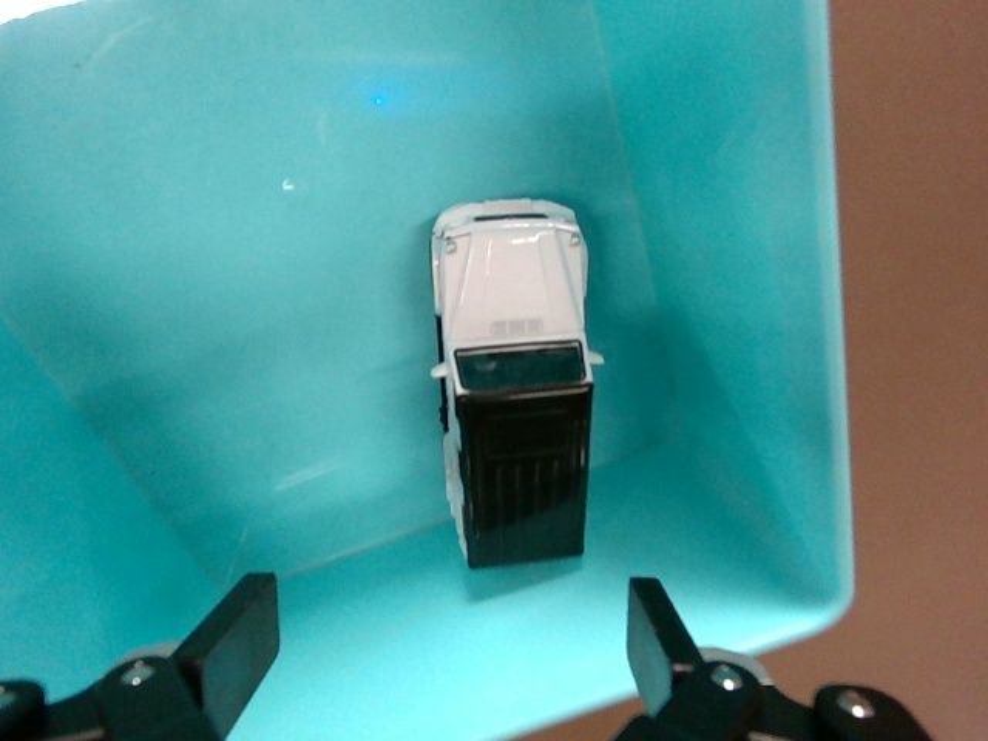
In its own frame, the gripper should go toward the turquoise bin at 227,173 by 77 millimetres to the left and 120 millimetres up.
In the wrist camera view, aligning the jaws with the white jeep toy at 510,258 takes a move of 15 millimetres to the right and 92 millimetres up.
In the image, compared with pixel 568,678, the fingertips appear higher.
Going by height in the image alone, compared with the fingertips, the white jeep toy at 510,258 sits higher.
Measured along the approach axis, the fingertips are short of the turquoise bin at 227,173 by 44 millimetres.
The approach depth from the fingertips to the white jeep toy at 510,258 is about 36 millimetres.
